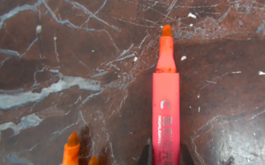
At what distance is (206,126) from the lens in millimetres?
93

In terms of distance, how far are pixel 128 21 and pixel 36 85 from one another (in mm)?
74

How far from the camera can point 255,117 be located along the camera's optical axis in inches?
3.31

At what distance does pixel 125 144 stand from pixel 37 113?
62 millimetres

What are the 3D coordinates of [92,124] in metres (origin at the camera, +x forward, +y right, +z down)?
(0.113, -0.024, 0.025)

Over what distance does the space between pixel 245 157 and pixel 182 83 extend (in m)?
0.057

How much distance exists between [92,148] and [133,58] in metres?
0.061

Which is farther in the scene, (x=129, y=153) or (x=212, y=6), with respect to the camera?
(x=129, y=153)

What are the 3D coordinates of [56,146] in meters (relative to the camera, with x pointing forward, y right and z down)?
(0.121, -0.047, 0.039)

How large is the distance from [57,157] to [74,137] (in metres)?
0.024

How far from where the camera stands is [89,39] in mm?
109

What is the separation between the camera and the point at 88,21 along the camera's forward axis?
0.108 m

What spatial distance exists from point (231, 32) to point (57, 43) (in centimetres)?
11.3

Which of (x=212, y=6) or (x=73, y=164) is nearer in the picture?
(x=212, y=6)

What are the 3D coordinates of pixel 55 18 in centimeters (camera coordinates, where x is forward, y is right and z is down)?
(11.4, -4.9, -4.1)

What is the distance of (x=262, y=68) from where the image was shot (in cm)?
8.1

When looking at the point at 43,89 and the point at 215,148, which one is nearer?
the point at 215,148

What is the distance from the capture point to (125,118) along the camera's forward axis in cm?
10.6

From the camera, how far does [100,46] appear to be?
10.7cm

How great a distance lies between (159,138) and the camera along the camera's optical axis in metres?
0.084

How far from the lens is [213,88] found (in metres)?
0.090
